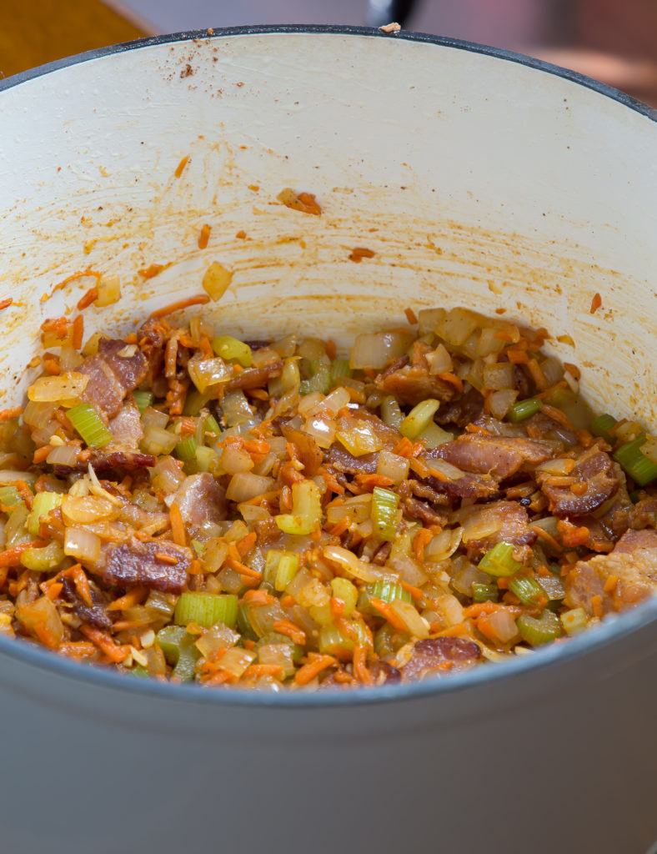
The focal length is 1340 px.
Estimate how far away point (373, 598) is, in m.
0.378
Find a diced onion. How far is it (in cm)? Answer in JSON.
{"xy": [378, 349], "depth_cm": 45.2}
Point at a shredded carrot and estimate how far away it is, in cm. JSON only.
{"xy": [182, 306], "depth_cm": 45.3}
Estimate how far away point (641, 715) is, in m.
0.304
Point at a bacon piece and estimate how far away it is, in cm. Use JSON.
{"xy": [490, 454], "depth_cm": 41.3}
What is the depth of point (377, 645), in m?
0.375
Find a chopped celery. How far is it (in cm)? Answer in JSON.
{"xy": [206, 609], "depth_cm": 38.0}
